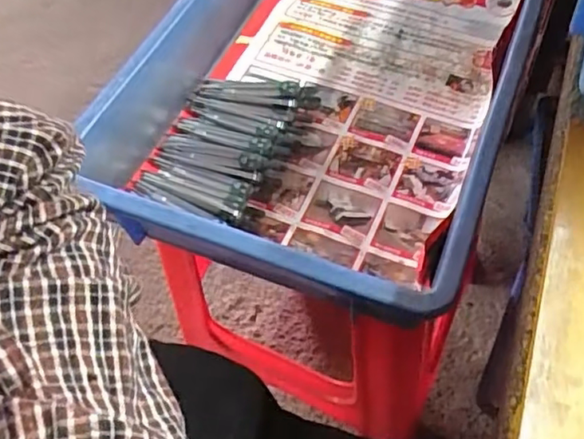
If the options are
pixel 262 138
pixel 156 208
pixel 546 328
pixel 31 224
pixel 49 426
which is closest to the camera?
pixel 49 426

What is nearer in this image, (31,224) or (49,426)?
(49,426)

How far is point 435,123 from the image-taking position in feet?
1.629

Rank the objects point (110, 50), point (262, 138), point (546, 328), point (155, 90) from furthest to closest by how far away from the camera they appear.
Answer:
point (110, 50), point (155, 90), point (262, 138), point (546, 328)

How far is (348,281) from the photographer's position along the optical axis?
13.82 inches

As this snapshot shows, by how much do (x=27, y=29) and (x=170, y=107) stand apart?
1.048m

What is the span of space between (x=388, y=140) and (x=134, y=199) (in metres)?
0.217

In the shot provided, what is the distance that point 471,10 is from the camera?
574mm

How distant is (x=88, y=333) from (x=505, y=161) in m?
0.975

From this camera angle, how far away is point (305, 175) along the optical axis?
0.483 m

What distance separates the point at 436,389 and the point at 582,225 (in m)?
0.643

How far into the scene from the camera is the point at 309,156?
1.618 ft

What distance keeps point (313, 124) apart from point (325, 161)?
0.039m

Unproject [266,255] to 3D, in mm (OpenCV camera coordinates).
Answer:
(-15, 21, 365)

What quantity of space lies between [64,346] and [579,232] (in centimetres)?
22.3

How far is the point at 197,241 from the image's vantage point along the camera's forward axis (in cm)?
39.4

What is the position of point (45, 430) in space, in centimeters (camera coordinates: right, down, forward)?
(-7.6, 6.5, 19.2)

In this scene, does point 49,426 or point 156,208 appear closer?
point 49,426

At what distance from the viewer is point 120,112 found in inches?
20.56

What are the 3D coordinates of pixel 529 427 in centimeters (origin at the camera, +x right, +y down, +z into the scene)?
(8.8, 7.6, 21.7)

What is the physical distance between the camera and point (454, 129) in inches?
19.38

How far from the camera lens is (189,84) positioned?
1.785 feet

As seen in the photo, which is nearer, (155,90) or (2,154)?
(2,154)
